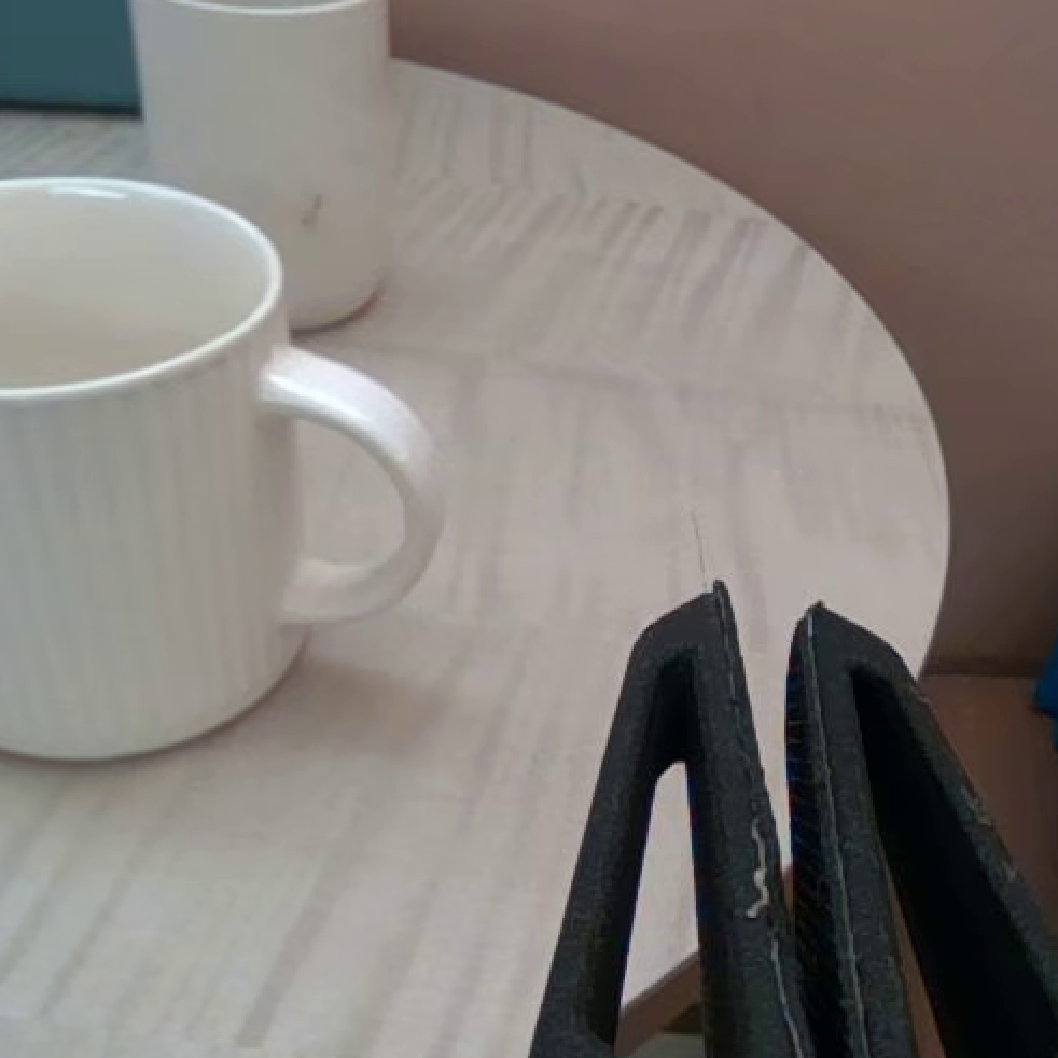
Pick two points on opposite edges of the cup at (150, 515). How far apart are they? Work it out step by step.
True span: about 11.2 cm
Edges: (32, 180), (224, 722)
Apparent span = sqrt((224 - 32)^2 + (722 - 180)^2) = 575 px
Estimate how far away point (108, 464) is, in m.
0.230
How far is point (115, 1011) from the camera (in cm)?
23.3
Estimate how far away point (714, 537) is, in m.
0.343
